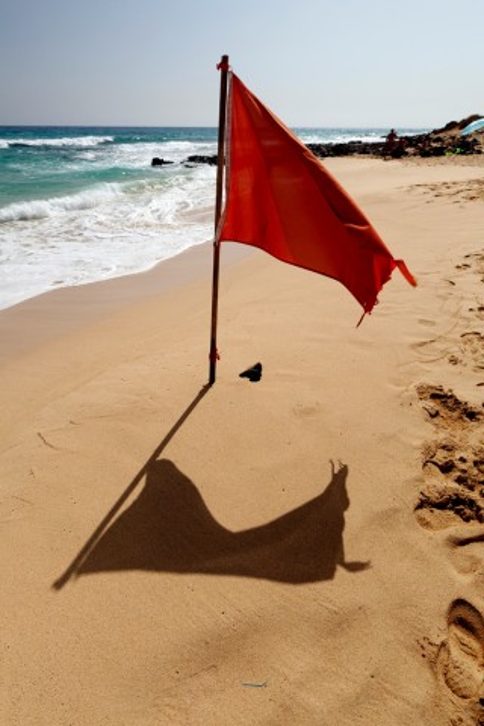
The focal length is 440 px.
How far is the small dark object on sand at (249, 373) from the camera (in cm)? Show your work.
Endpoints: (240, 377), (262, 364)
Real size ≈ 21.6 cm
Size in pixels = √((262 - 240)² + (377 - 364)²) = 26 px
Distance = focal length × real size / size in pixels = 440 × 21.6 / 26 = 365.5 cm
